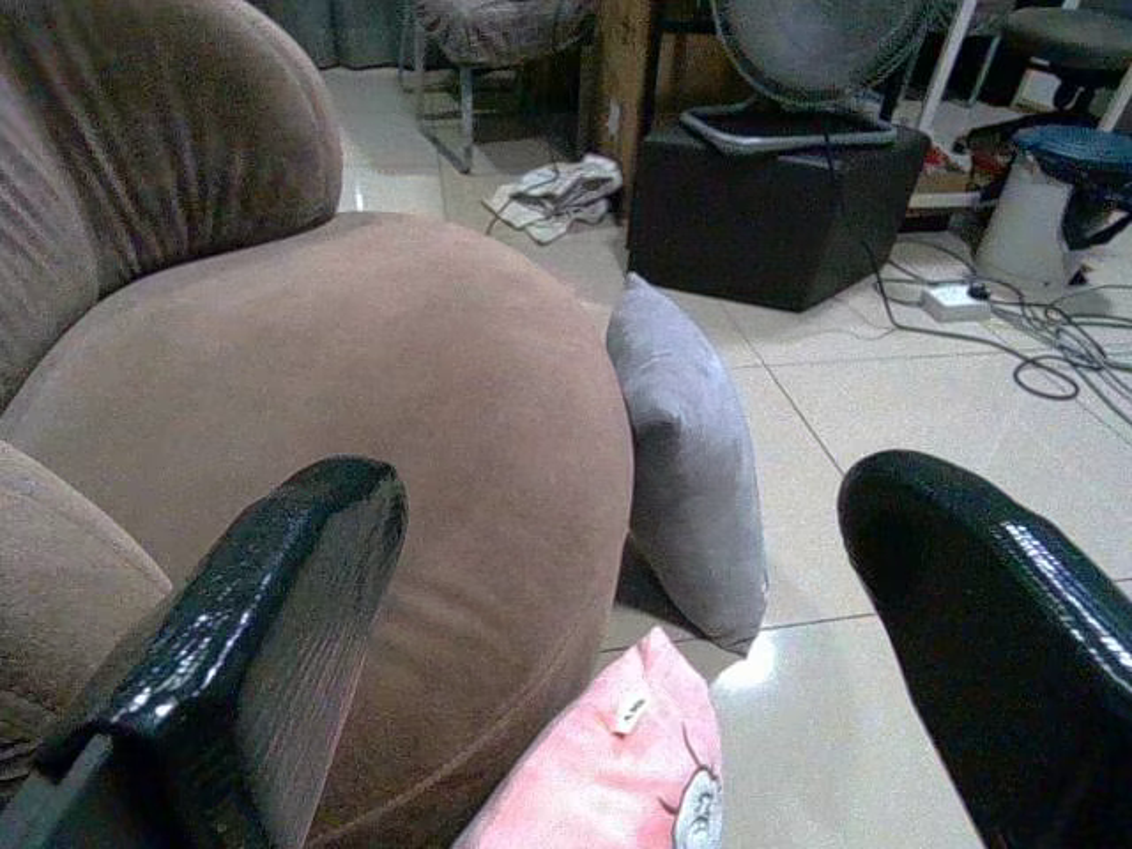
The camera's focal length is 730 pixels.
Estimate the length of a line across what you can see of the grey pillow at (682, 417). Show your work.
Real span ≈ 40.0 cm
Edges: (667, 298), (710, 637)
Apparent span = √((710 − 667)² + (637 − 298)²) = 342 px
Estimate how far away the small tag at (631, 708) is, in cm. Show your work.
Real span ≈ 3.1 cm
Edges: (615, 734), (642, 692)
Apparent span = √((642 − 615)² + (734 − 692)²) = 50 px
Distance = focal length × real span ÷ apparent span = 730 × 3.1 ÷ 50 = 45.3 cm
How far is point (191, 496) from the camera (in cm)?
49.3
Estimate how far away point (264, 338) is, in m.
0.629
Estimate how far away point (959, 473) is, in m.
0.085
